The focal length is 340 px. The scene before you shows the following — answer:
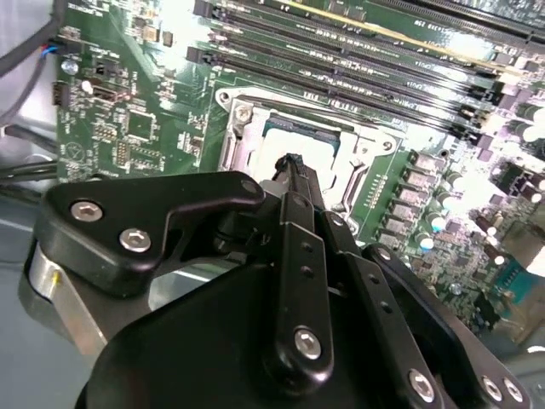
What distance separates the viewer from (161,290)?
0.721 feet

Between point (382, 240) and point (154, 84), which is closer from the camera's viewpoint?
point (154, 84)

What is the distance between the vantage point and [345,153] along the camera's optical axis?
0.617 feet

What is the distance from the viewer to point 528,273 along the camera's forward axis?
0.670ft

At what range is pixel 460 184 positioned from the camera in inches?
7.39

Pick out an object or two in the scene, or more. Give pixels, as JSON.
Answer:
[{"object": "cpu", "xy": [281, 150]}]

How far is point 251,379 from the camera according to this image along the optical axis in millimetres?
61

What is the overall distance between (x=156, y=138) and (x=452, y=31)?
0.17m

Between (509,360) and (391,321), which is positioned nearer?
(391,321)

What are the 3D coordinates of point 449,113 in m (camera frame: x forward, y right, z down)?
(0.177, 0.094, -0.047)

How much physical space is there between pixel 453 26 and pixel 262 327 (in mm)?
167

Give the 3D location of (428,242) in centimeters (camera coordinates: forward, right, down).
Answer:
(20.5, 9.6, 2.5)

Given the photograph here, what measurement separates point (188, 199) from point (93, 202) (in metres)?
0.03

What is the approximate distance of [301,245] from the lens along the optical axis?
0.312 feet

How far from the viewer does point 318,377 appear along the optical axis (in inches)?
2.37

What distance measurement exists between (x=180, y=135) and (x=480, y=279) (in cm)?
21.3

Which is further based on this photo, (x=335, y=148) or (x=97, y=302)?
(x=335, y=148)

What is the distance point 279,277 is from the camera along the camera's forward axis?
80mm
